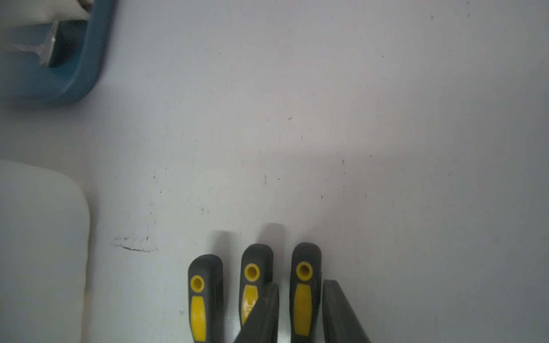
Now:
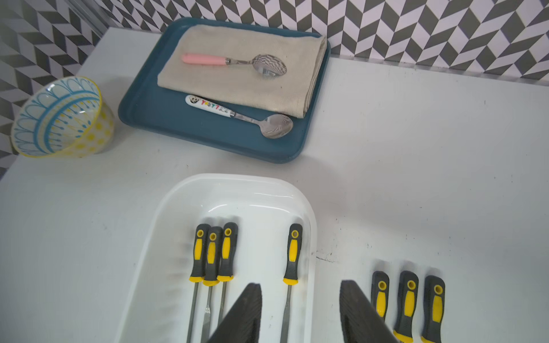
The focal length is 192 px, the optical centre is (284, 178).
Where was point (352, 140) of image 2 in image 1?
[183, 32]
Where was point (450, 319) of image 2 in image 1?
hidden
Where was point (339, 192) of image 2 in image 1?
[160, 130]
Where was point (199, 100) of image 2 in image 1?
out of view
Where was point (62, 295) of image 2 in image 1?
out of view
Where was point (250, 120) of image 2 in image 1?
[12, 42]
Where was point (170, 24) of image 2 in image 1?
out of view
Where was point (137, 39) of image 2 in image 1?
out of view
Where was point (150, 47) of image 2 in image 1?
out of view
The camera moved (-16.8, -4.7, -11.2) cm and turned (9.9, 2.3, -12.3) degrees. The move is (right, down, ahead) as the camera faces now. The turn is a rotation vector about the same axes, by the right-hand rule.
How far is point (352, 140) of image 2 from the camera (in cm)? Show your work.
Same point in image 1: (183, 32)
Lens distortion: small, but non-square pixels can throw off triangulation
Depth: about 28.4 cm
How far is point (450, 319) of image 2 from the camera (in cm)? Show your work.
Same point in image 1: hidden, so can't triangulate
Depth: about 20.6 cm
